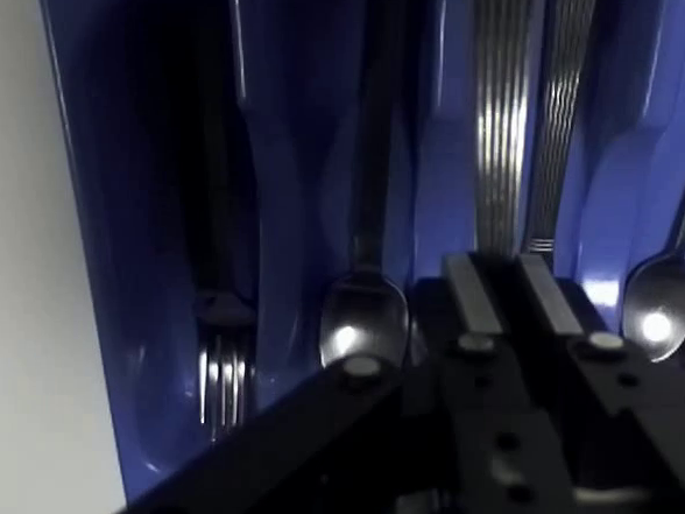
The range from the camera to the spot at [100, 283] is 34.3 centimeters.
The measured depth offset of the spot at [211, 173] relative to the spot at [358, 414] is 23.2 centimeters.
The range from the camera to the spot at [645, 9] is 26.2 centimeters.
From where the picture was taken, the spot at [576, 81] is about 30.3 centimeters away.
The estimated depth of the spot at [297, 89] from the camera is 32.1 centimeters.
